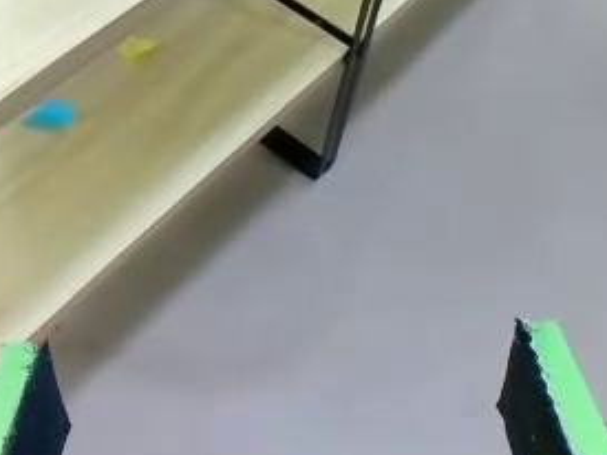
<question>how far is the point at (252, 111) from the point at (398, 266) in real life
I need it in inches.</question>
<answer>Looks like 8.3 in.</answer>
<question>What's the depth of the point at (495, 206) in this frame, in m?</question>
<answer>Looks like 0.700 m.</answer>
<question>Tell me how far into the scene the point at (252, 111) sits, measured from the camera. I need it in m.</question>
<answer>0.508 m.</answer>
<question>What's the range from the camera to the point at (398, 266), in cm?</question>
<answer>The depth is 65.4 cm.</answer>
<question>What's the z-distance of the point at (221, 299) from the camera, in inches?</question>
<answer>Looks like 24.2 in.</answer>
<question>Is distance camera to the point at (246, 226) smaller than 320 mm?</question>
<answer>no</answer>
